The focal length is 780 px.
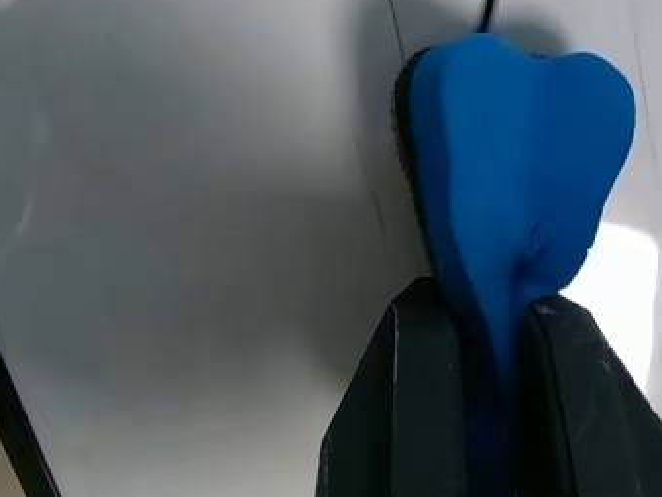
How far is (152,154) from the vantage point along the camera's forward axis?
12.5cm

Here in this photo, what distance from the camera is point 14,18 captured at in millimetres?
118

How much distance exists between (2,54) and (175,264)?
40mm

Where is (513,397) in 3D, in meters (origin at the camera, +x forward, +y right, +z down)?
(0.105, 0.025, 0.021)

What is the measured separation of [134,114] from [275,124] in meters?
0.022

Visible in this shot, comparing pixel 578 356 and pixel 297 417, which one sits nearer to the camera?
pixel 578 356

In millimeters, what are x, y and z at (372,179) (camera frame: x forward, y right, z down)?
(131, 7, -12)

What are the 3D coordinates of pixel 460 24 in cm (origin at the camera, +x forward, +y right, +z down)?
(12.5, 2.1, -3.7)

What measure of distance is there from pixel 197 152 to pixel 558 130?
0.057 meters

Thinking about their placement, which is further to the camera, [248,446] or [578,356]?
[248,446]

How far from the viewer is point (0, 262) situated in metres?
0.125

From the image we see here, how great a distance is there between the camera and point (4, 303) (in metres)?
0.125

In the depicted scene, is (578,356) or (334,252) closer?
(578,356)

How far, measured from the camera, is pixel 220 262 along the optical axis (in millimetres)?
131

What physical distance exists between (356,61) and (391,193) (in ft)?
0.075

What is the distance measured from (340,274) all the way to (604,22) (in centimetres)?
6.2

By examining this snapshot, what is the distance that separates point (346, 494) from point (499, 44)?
0.219 feet

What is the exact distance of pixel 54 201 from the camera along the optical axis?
0.125 metres

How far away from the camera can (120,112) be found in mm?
123

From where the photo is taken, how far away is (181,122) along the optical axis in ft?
0.409

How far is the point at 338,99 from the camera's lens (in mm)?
126
